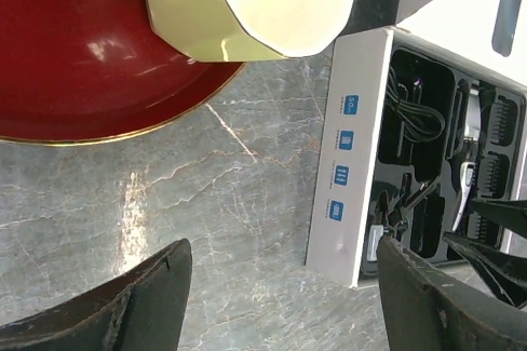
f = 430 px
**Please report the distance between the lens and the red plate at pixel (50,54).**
235mm.

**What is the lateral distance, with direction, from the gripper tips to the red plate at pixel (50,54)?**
131mm left.

